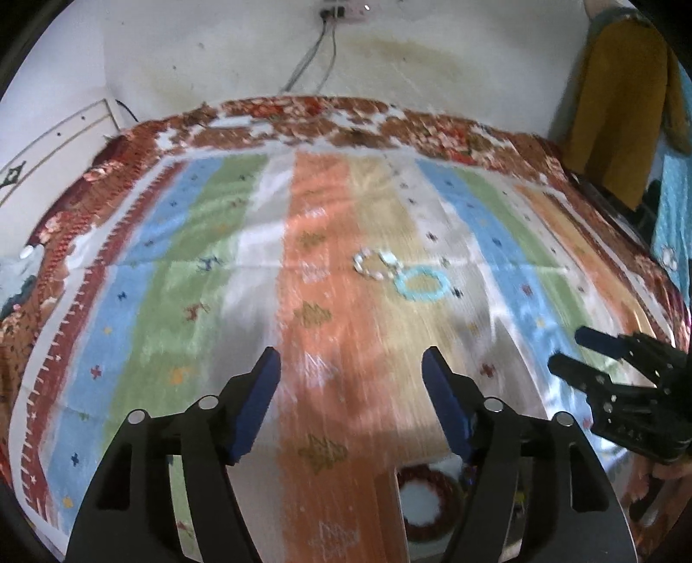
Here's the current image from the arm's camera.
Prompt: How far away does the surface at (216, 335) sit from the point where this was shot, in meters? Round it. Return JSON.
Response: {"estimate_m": 0.26}

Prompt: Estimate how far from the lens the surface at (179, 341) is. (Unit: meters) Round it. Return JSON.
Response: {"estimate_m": 0.24}

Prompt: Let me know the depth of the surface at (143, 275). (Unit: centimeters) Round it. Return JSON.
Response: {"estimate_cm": 29}

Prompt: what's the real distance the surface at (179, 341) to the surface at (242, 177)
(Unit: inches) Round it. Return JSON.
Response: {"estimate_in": 15}

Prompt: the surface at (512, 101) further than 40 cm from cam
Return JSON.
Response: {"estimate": true}

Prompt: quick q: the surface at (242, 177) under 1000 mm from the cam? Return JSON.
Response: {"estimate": true}

